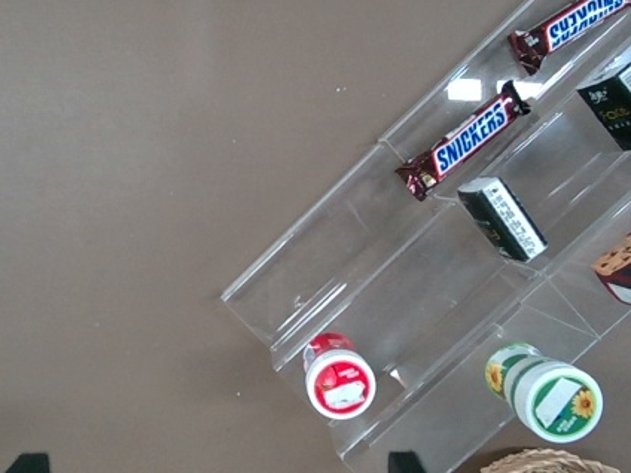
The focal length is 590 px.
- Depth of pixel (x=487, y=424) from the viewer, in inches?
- Somewhere near 22.2 inches.
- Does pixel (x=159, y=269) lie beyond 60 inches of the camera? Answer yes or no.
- no
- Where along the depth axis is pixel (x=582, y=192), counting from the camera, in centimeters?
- 62.8 centimeters, roughly.
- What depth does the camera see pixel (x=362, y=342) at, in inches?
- About 24.6 inches.
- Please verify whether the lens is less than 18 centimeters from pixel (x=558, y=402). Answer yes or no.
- no
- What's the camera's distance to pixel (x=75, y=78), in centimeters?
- I'd say 58.8 centimeters.
